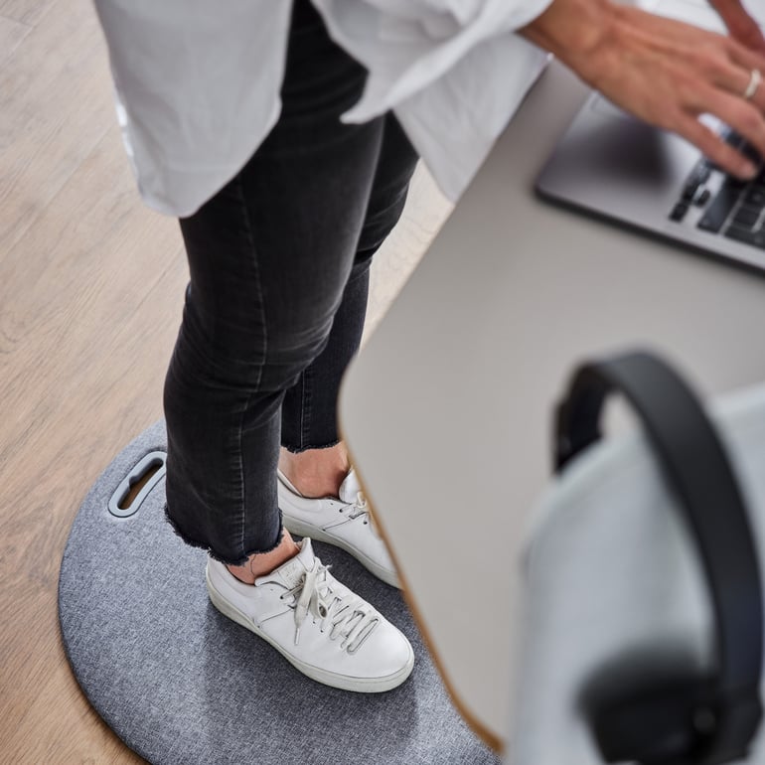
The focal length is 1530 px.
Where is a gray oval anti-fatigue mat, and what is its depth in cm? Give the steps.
Position in the image: (220, 661)
Opposite edges: (62, 568), (497, 762)
Span in the image = sqrt((497 - 62)^2 + (762 - 568)^2) = 476 px
Actual span: about 53.9 cm
Distance from the camera = focal length * actual span / span in the image = 1530 * 53.9 / 476 = 173.2 cm
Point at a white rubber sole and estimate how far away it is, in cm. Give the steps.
Position in the image: (304, 665)
Opposite edges: (211, 601), (391, 688)
Span in the image = sqrt((391 - 211)^2 + (688 - 601)^2) = 200 px
Actual span: about 22.5 cm
Distance from the camera = focal length * actual span / span in the image = 1530 * 22.5 / 200 = 172.1 cm
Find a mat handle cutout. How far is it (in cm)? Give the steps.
Position in the image: (137, 485)
Opposite edges: (113, 515), (164, 452)
Span in the image = sqrt((164 - 113)^2 + (515 - 452)^2) = 81 px
Actual span: about 9.9 cm
Distance from the camera = focal length * actual span / span in the image = 1530 * 9.9 / 81 = 187.0 cm
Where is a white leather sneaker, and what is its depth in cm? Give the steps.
Position in the image: (316, 623)
Opposite edges: (209, 565), (409, 673)
Span in the image = sqrt((409 - 209)^2 + (673 - 565)^2) = 227 px
Actual span: about 25.6 cm
Distance from the camera = focal length * actual span / span in the image = 1530 * 25.6 / 227 = 172.5 cm
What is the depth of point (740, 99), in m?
1.157
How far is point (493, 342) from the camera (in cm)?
112.6
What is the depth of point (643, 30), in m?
1.169
